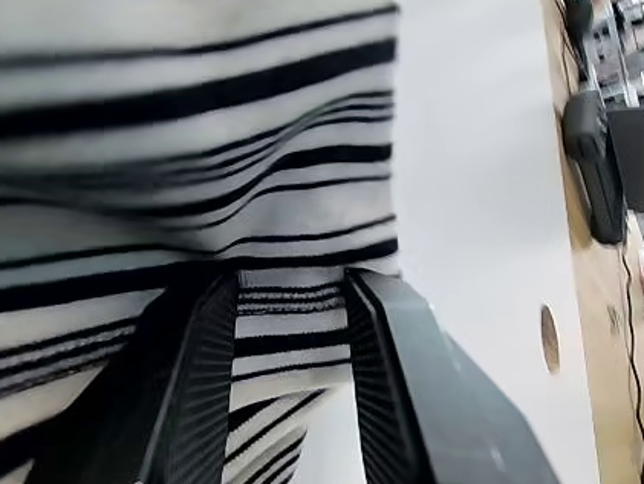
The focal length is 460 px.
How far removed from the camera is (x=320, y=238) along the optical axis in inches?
4.04

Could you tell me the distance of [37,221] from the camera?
0.073 meters

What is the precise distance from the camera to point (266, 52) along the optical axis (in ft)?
0.263

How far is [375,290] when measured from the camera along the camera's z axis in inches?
3.19

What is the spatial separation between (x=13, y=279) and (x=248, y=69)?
0.167ft

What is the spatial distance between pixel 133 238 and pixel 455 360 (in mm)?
56

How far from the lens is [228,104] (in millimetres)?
77

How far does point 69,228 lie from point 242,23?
4.4cm

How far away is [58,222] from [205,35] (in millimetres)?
38

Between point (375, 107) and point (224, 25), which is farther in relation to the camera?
point (375, 107)

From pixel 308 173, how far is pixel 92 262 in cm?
4.5

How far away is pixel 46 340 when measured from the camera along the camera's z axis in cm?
7.2

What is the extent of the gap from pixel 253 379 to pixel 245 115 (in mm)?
57

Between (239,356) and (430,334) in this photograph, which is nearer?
(430,334)

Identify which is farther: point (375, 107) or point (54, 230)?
point (375, 107)

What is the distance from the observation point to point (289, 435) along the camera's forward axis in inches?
4.18

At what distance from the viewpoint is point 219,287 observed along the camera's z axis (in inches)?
3.23

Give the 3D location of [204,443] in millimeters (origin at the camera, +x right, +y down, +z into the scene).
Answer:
(-18, 31, 69)

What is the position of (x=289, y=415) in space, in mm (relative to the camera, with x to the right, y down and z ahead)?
(-8, 40, 107)

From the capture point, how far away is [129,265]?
8.1cm

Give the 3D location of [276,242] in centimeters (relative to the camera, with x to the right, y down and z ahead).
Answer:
(-1.0, 0.0, 9.9)
